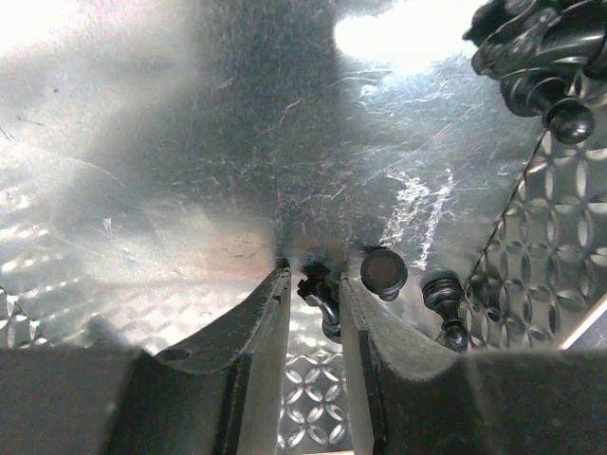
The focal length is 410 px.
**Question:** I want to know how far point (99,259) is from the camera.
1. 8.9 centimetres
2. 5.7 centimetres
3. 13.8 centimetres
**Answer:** 3.

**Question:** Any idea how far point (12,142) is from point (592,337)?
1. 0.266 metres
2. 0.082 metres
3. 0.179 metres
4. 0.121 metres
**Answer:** 1.

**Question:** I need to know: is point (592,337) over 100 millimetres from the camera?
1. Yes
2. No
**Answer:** 1.

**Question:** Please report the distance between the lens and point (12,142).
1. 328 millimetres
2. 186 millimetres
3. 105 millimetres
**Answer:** 3.

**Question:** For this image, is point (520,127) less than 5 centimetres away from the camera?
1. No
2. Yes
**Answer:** 1.

